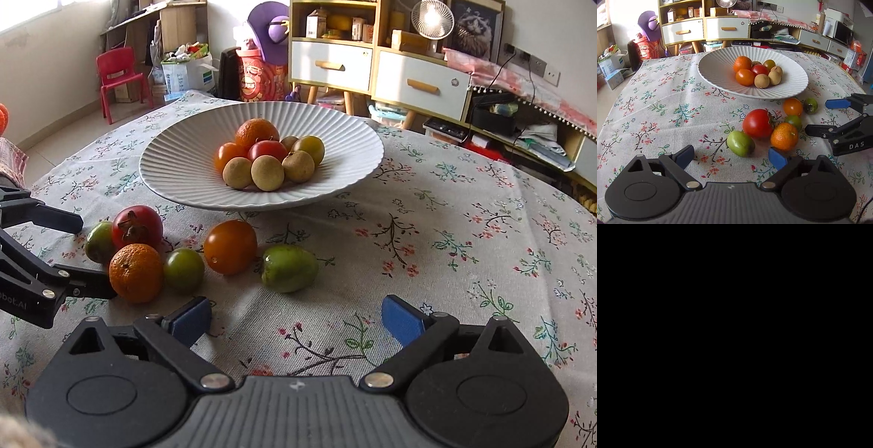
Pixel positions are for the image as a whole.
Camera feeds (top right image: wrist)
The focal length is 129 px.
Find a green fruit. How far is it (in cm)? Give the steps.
Pixel: (740, 143)
Opposite edges: (728, 134), (752, 152)
Span in the image = sqrt((752 - 728)^2 + (152 - 134)^2) = 30 px
Real span: about 2.9 cm
Depth = focal length * real span / span in the image = 129 * 2.9 / 30 = 12.5 cm
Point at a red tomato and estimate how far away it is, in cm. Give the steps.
Pixel: (758, 123)
Opposite edges: (756, 109), (758, 138)
Span in the image = sqrt((758 - 756)^2 + (138 - 109)^2) = 29 px
Real span: about 3.0 cm
Depth = focal length * real span / span in the image = 129 * 3.0 / 29 = 13.3 cm
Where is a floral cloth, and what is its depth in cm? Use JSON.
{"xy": [666, 112], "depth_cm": 16.5}
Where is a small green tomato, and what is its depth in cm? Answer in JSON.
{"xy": [794, 120], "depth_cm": 13.6}
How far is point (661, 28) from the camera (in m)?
0.66
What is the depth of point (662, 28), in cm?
65.8
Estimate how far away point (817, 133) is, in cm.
12.8
